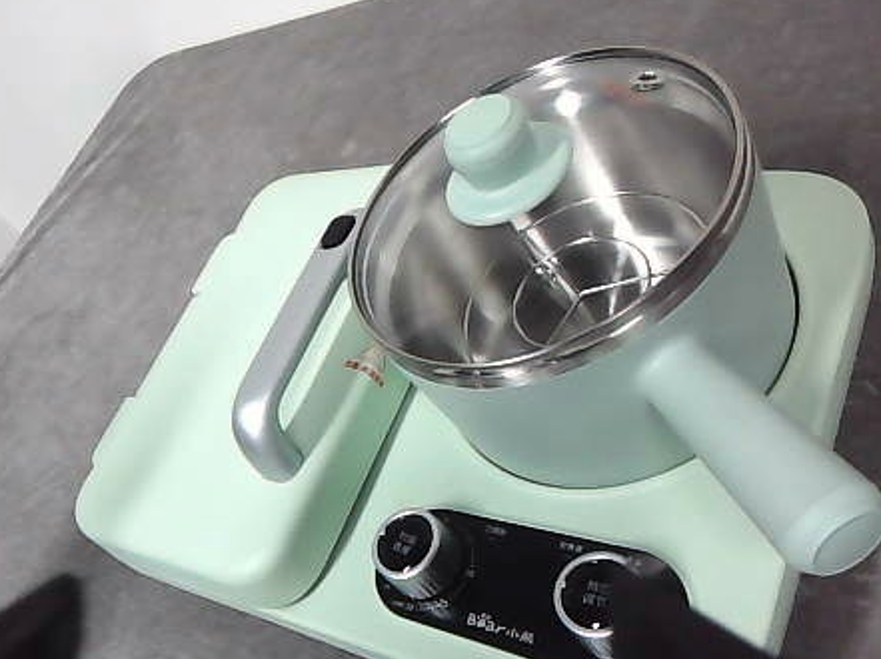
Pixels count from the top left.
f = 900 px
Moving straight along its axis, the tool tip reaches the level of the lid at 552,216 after 23.5 centimetres.
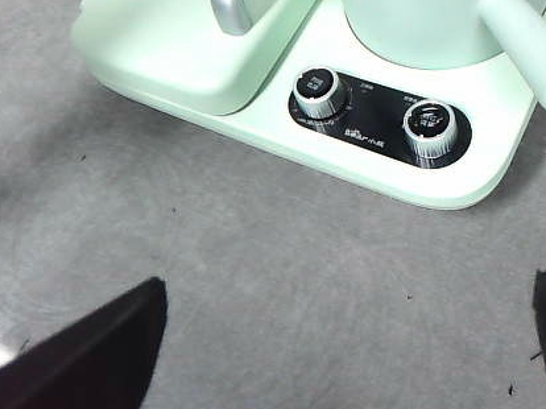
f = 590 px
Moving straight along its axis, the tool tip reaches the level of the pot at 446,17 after 26.6 centimetres.
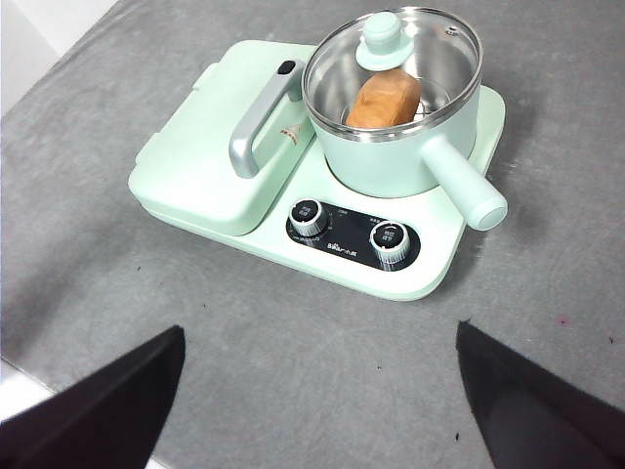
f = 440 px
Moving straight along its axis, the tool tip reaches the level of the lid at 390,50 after 27.7 centimetres.
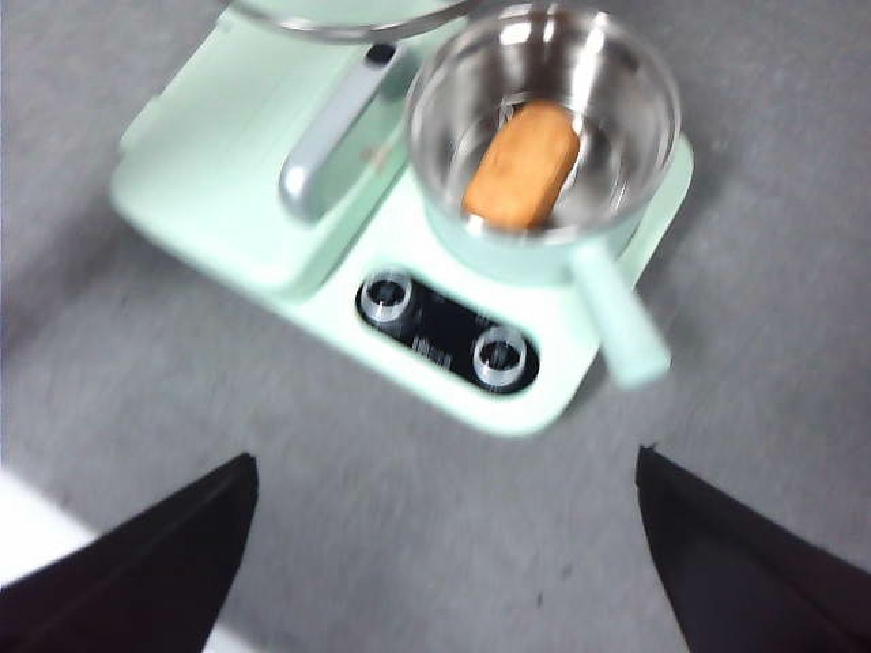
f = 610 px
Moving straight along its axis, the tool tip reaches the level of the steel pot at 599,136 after 29.3 centimetres.
